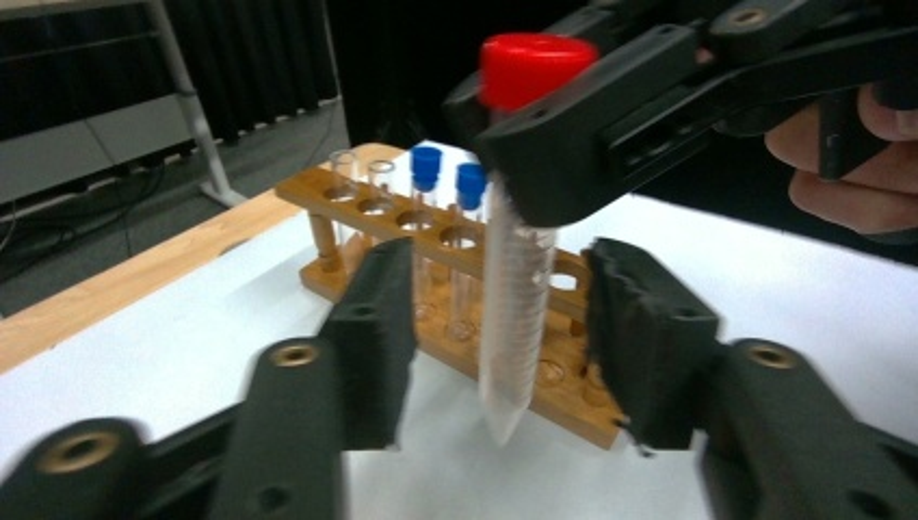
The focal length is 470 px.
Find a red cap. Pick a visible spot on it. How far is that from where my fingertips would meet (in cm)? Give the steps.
Where the fingertips would meet: pixel (499, 292), depth ≈ 11.4 cm
Red cap: pixel (531, 59), depth ≈ 9.3 cm
Forward = object depth − fingertip depth = 9.3 − 11.4 = -2.1 cm
Right of the fingertips ≈ 0.5 cm
Down from the fingertips ≈ -4.7 cm
Straight-line distance = √(forward² + right² + down²) = √((-2.1)² + 0.5² + (-4.7)²) = 5.2 cm
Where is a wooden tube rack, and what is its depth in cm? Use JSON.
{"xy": [572, 399], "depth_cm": 25.0}
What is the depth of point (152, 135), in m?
1.513
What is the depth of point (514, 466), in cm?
23.6
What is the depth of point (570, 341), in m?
0.282
